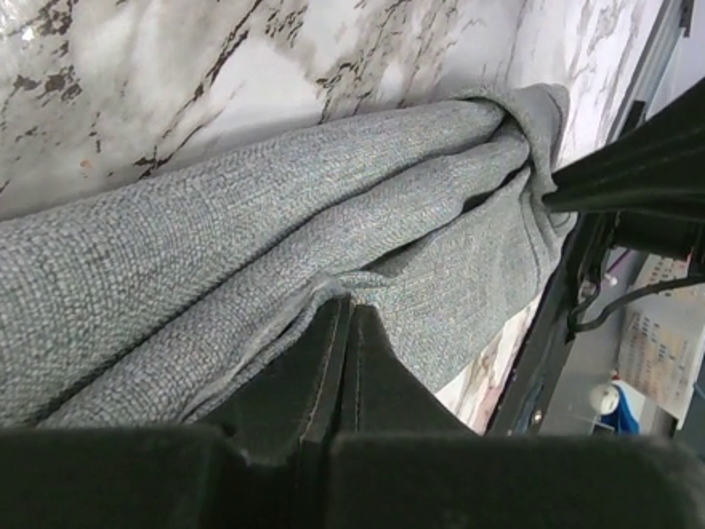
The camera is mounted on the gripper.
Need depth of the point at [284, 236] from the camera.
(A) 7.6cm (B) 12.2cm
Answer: (B)
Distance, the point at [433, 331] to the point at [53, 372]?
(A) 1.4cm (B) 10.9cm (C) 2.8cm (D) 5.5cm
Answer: (B)
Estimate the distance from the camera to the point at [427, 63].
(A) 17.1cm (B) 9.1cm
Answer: (A)
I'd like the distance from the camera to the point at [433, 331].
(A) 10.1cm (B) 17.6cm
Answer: (B)
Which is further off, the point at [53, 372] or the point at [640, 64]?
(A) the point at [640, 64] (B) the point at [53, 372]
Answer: (A)
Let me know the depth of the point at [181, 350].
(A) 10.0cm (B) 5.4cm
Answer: (A)
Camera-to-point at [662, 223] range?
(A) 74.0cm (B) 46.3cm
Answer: (B)
